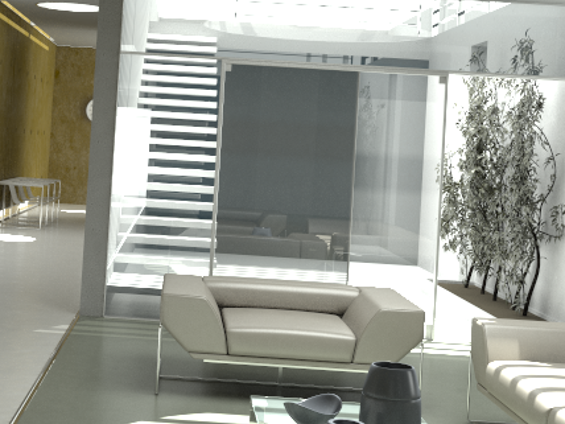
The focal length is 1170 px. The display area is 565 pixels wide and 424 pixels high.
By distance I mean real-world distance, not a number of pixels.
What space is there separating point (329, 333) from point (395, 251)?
2841mm

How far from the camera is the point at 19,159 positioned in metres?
19.6

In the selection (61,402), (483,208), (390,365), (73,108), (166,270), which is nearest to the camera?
(390,365)

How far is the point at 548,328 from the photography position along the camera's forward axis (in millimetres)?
6397

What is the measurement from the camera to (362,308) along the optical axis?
706cm

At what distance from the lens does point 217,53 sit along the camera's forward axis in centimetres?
928

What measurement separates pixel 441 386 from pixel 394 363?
2359mm

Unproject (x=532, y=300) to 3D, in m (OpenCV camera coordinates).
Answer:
(2.18, 0.76, 10.75)

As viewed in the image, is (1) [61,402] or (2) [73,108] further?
(2) [73,108]

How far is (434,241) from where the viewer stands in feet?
31.0

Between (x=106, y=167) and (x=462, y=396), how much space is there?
136 inches

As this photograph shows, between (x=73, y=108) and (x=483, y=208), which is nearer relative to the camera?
(x=483, y=208)

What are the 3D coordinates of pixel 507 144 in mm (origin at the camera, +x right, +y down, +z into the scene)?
(2176, -669, 11734)

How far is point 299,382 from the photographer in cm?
735

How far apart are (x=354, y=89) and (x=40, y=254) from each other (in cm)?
575

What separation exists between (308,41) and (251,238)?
5.34ft

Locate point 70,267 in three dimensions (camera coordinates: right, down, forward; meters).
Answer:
(-2.29, 0.60, 12.58)

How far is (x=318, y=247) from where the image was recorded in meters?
9.39

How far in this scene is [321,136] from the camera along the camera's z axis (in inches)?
368

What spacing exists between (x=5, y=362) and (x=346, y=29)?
3.91 metres

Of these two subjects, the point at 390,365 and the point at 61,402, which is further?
the point at 61,402

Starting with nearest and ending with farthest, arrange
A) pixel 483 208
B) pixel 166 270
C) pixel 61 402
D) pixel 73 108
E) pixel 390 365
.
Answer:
pixel 390 365 < pixel 61 402 < pixel 166 270 < pixel 483 208 < pixel 73 108

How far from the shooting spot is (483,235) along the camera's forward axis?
1109 centimetres
